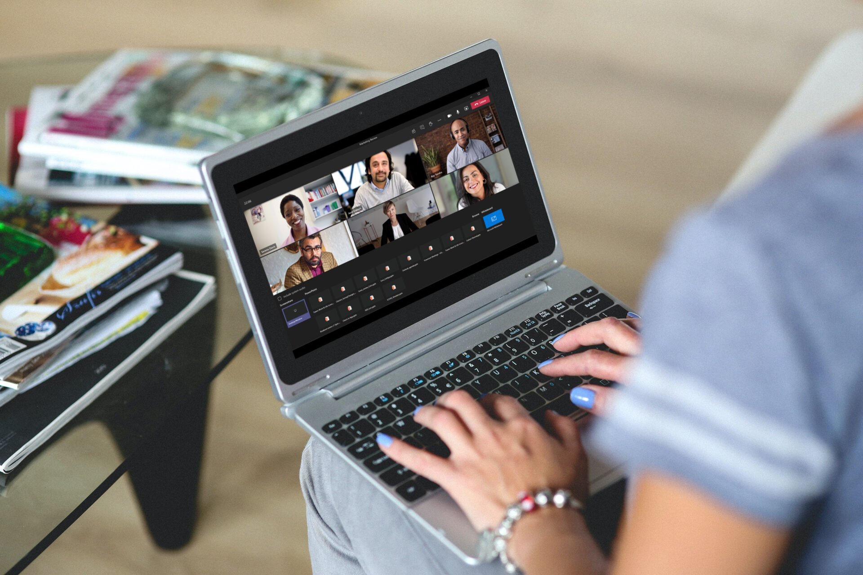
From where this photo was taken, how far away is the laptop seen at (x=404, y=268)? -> 96.5 centimetres
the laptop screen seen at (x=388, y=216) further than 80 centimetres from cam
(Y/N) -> Y
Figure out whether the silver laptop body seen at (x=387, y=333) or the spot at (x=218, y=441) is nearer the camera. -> The silver laptop body seen at (x=387, y=333)
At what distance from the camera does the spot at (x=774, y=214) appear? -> 60.1 centimetres
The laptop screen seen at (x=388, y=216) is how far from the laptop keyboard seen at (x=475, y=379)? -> 14.1 centimetres
